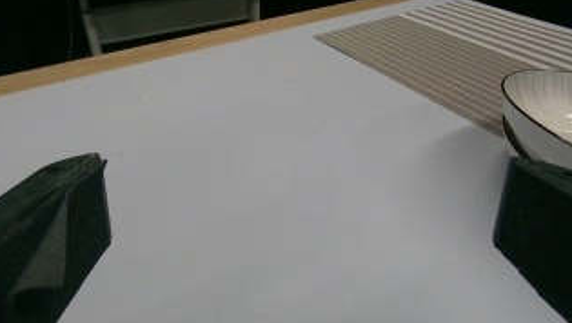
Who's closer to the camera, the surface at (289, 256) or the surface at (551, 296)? surface at (551, 296)
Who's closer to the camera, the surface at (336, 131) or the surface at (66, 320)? surface at (66, 320)
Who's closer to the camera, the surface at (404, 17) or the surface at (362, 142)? surface at (362, 142)
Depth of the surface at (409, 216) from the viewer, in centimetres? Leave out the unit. 25.7
